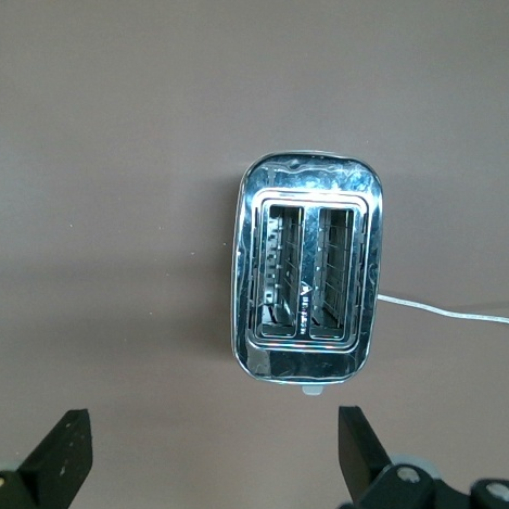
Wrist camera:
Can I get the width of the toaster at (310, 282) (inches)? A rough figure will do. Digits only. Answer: 6
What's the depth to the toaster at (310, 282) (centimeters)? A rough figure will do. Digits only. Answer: 45
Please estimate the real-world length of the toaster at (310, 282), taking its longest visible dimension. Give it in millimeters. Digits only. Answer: 249
